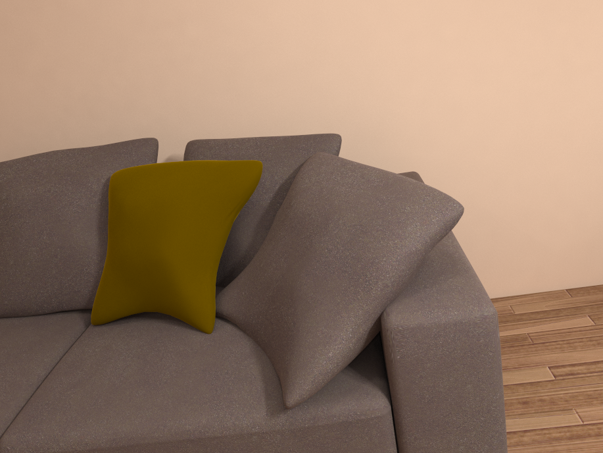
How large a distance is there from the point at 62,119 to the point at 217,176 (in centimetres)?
123

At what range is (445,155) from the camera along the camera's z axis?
104 inches

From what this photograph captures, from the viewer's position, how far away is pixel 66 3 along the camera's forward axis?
2.49 m

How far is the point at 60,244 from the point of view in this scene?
2076 mm

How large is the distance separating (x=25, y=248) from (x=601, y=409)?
2.11 m

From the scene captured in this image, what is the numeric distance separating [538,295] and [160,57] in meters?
2.08

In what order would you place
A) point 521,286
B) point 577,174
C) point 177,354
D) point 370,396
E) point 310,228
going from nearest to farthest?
1. point 370,396
2. point 310,228
3. point 177,354
4. point 577,174
5. point 521,286

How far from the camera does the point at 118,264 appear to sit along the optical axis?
74.8 inches

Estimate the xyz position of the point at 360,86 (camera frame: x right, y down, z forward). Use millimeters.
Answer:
(259, -611, 2554)

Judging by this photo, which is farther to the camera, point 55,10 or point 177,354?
point 55,10

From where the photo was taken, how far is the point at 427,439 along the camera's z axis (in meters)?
1.41

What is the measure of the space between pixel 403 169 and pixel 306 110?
519mm

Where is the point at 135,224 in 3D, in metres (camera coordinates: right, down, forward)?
(-0.53, -0.01, 1.86)

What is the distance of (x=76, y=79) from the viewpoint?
102 inches

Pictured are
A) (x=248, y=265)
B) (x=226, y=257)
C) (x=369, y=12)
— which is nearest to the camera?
(x=248, y=265)

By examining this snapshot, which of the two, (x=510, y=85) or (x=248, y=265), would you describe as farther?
(x=510, y=85)

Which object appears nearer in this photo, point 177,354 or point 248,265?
point 177,354

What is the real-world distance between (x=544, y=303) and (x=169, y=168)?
1839 millimetres

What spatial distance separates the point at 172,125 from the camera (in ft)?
8.69

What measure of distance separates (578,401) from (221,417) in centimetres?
135

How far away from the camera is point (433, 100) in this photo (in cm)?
256

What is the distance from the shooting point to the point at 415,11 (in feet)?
8.01

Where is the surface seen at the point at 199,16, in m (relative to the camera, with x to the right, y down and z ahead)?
(-0.44, -0.89, 2.49)
